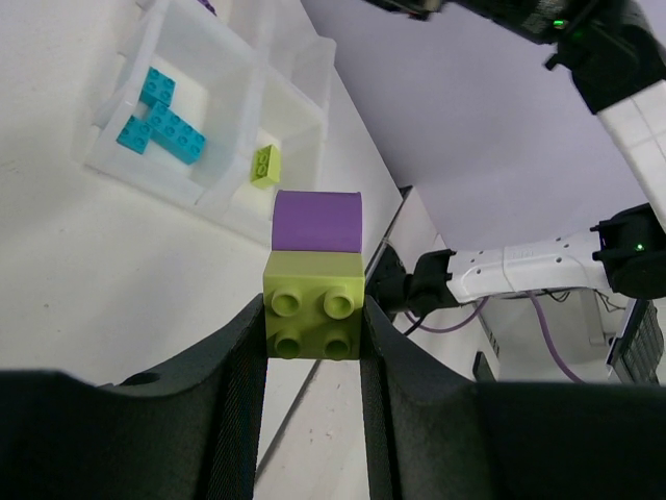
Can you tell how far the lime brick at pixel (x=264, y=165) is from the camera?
52 cm

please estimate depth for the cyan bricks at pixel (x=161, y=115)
42 cm

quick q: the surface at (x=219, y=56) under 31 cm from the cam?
No

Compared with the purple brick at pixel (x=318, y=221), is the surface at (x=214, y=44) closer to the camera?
No

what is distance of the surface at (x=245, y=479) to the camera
10 cm

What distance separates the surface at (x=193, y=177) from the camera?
45 cm

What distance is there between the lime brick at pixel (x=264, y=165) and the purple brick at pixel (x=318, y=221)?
40 cm

